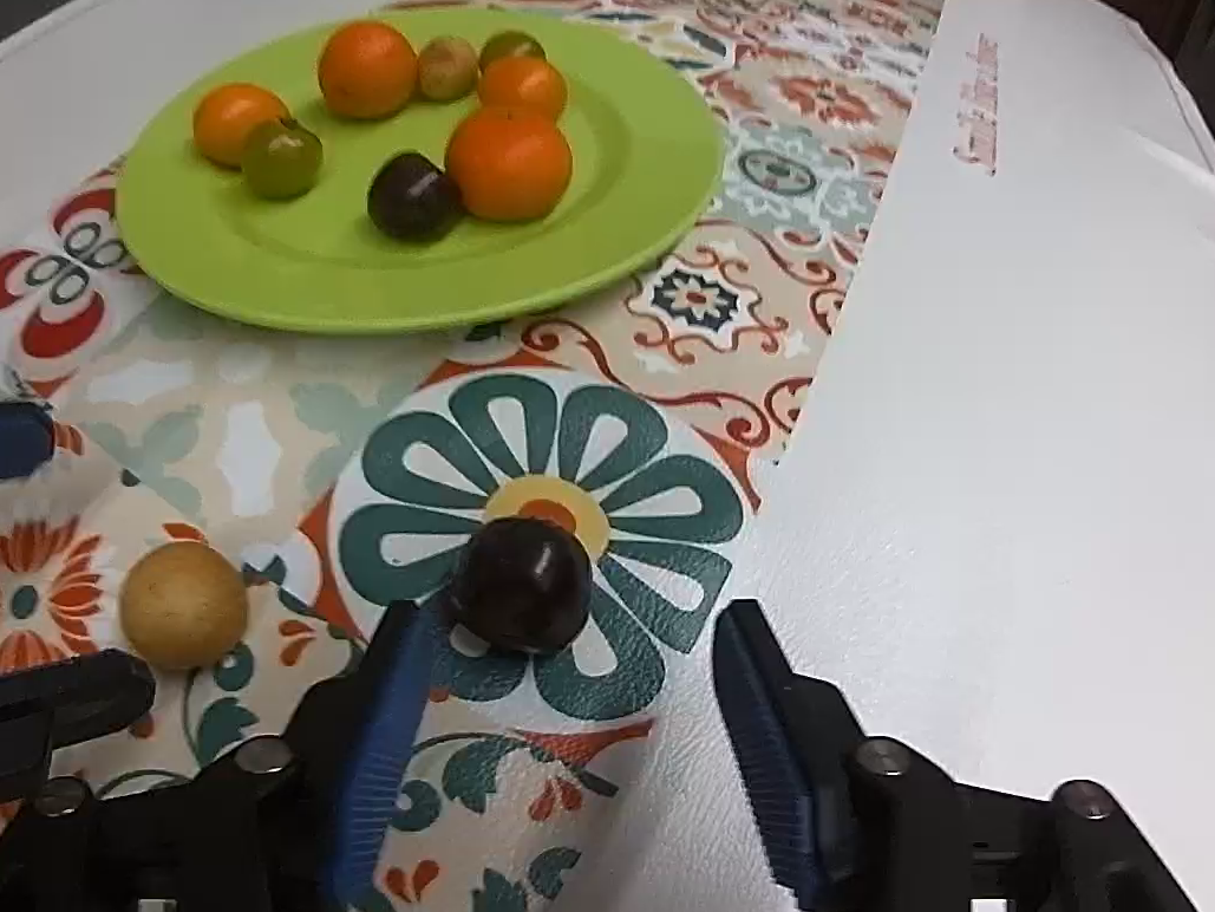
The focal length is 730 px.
the dark fruit at (518, 586) real width = 0.027m.
the dark fruit at (518, 586) depth (from camera) = 0.136m.
the green plate z distance from camera = 0.198m.
